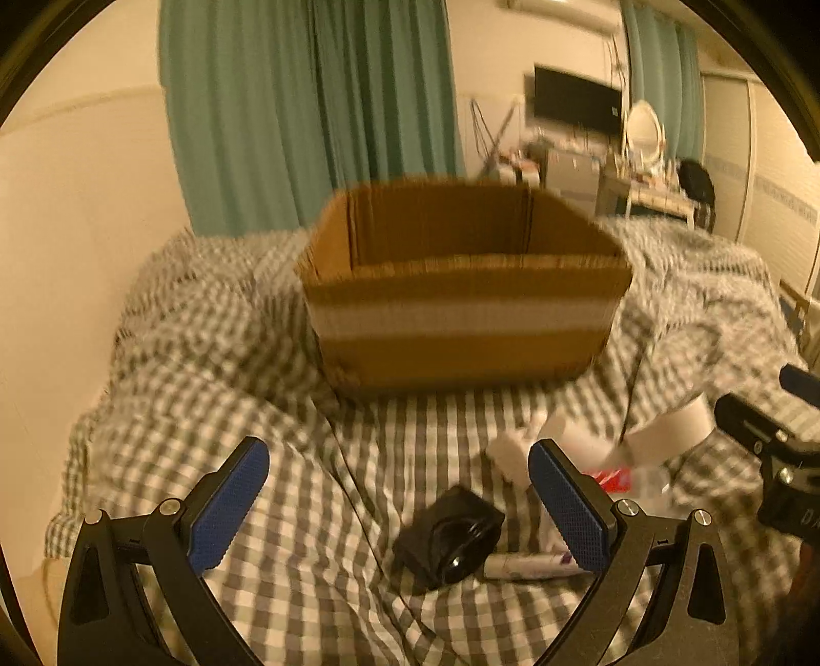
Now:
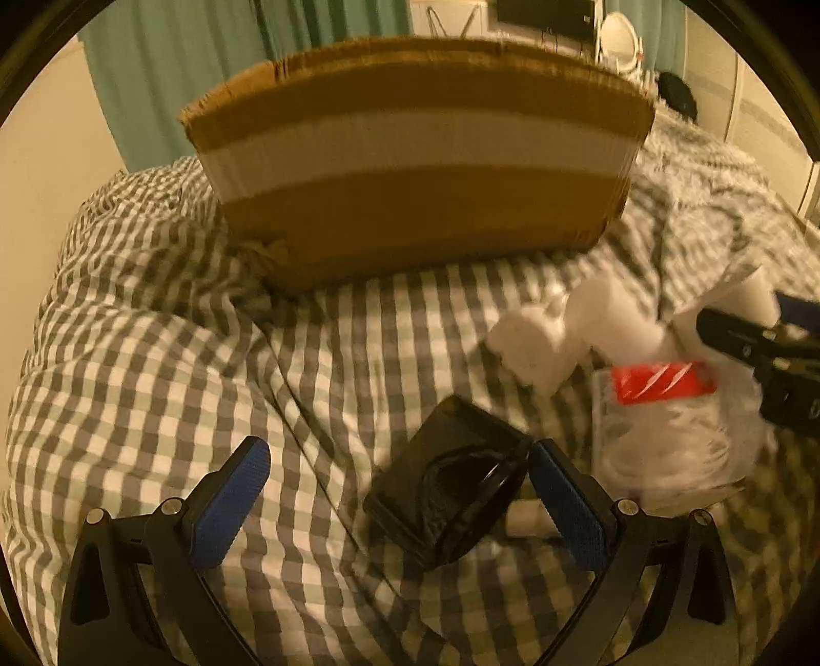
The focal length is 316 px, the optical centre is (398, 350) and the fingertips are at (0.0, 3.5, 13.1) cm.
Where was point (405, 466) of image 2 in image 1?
[421, 524]
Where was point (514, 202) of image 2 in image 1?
[517, 354]
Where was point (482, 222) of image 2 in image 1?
[493, 367]
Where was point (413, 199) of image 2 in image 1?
[448, 353]
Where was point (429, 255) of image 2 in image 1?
[454, 386]
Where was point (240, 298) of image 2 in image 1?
[318, 400]
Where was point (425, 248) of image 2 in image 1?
[451, 382]
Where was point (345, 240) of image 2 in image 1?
[399, 374]
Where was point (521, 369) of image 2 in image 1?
[506, 470]
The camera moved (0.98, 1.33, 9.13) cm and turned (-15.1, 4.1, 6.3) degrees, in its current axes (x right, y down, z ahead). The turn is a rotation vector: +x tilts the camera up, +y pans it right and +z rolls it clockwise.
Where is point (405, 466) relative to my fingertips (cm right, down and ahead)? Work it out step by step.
In image 1: (421, 524)
Lens distortion: too large to triangulate
Estimated depth ≈ 13.1 cm
Right of the camera ≈ 0.3 cm
Down from the camera ≈ 5.0 cm
Offset = (right, down, depth) − fingertips = (0.3, 5.0, 13.1) − (0.0, 3.5, 13.1) = (0.3, 1.5, 0.0) cm
Between the fingers? maybe
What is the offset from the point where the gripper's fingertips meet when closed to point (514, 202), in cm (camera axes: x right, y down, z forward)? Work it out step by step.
In image 1: (517, 354)
Lens distortion: too large to triangulate
Estimated depth ≈ 16.5 cm
Right of the camera ≈ 7.0 cm
Down from the camera ≈ -8.9 cm
Offset = (right, down, depth) − fingertips = (7.0, -8.9, 16.5) − (0.0, 3.5, 13.1) = (7.0, -12.4, 3.4) cm
Between the fingers? no
